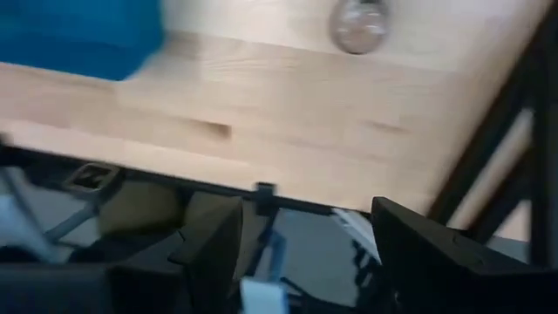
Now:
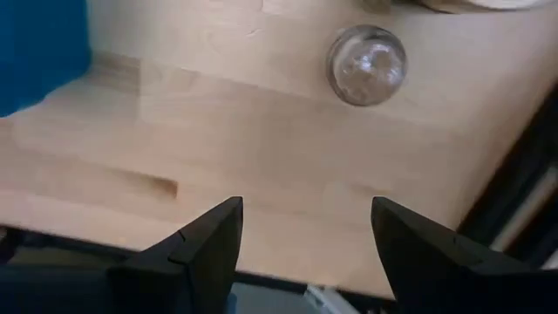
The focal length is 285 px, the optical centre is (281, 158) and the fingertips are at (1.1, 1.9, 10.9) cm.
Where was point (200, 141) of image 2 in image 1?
[245, 93]
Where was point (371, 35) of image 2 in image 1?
out of view
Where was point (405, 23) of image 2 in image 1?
out of view
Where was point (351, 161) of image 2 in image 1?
[362, 103]
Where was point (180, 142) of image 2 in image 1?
[230, 95]
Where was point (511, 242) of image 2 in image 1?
[502, 168]
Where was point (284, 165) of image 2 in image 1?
[309, 108]
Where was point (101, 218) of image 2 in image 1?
[176, 157]
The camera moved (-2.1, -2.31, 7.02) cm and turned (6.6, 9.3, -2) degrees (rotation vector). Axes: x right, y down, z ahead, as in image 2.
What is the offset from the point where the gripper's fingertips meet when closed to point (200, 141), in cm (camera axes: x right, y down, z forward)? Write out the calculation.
Match in image 1: (245, 93)
Lens distortion: small
Without the rotation = (245, 93) rotated by (-6.6, -9.3, 2) degrees = (200, 123)
Parallax in y = 123 - 141 = -18 px
Pixels from centre = 123 - 158 = -35 px
Depth = (focal length × move down - pixels from centre × move ahead) / parallax = (285 × (-2.31) - (-35) × 7.02) / (-18) = (-658.35 - (-245.7)) / (-18) = -412.65 / (-18) = 22.9 cm
Right of the camera = (x - centre x) × depth / focal length = (200 - 281) × 22.9 / 285 = -6.5 cm
Down from the camera = (y - centre y) × depth / focal length = (141 - 158) × 22.9 / 285 = -1.4 cm
From the fingertips = (right, down, depth) - fingertips = (-6.5, -1.4, 22.9) - (1.1, 1.9, 10.9) = (-7.6, -3.3, 12.0) cm
Between the fingers? no
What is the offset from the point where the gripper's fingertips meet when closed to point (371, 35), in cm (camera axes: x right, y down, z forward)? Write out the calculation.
Match in image 1: out of view, so can't triangulate
Depth by eye ≈ 14.3 cm
Right of the camera = (x - centre x) × depth / focal length = (371 - 281) × 14.3 / 285 = 4.5 cm
Down from the camera = (y - centre y) × depth / focal length = (35 - 158) × 14.3 / 285 = -6.2 cm
From the fingertips = (right, down, depth) - fingertips = (4.5, -6.2, 14.3) - (1.1, 1.9, 10.9) = (3.4, -8.1, 3.4) cm
Between the fingers? no
